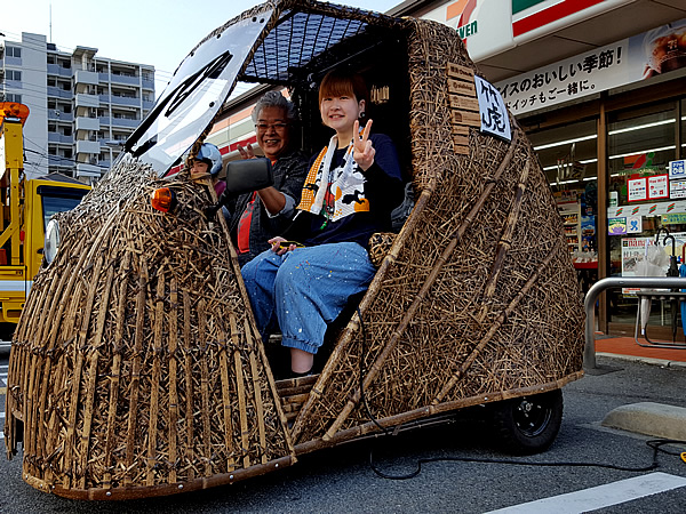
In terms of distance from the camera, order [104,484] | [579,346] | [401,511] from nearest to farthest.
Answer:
[104,484], [401,511], [579,346]

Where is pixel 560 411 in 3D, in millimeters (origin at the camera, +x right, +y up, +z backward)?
(1348, -959, -4051)

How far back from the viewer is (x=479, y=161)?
3.69 m

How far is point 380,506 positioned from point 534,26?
23.2ft

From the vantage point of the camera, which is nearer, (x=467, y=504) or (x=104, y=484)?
(x=104, y=484)

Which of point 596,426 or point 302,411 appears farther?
point 596,426

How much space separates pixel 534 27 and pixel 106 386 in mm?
7507

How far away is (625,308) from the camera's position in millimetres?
8992

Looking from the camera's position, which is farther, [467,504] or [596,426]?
[596,426]

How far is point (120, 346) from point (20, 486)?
1.48m

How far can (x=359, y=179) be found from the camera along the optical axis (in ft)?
11.4

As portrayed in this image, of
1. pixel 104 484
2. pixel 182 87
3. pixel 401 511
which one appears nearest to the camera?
pixel 104 484

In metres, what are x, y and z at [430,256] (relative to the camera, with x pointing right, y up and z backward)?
(0.45, 0.00, -3.39)

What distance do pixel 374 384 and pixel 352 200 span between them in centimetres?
98

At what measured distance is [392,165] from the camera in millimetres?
3441

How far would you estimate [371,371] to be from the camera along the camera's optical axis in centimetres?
315

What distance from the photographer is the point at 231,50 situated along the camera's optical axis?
3.17 metres

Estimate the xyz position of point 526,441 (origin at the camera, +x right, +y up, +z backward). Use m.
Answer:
(1.06, -1.07, -3.79)

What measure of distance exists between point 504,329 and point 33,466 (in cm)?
242

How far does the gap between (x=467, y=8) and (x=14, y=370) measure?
8277 mm

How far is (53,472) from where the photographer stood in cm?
252

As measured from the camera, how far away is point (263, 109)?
176 inches

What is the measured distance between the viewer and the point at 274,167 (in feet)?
14.2
